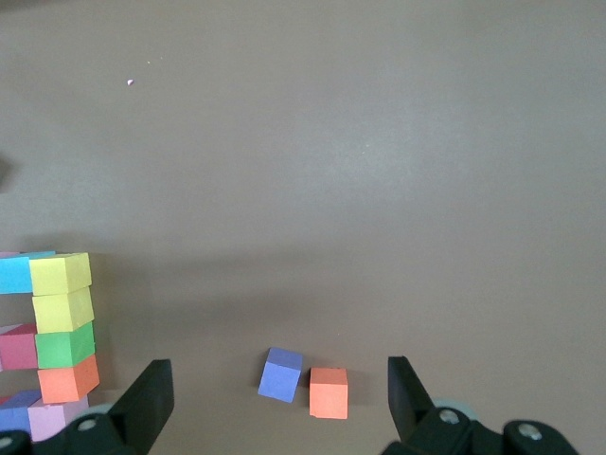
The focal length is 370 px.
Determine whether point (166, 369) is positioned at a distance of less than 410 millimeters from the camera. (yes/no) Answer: Yes.
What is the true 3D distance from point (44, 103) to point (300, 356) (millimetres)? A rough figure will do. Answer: 622 millimeters.
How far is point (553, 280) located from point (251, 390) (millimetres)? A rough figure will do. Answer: 562 millimeters.
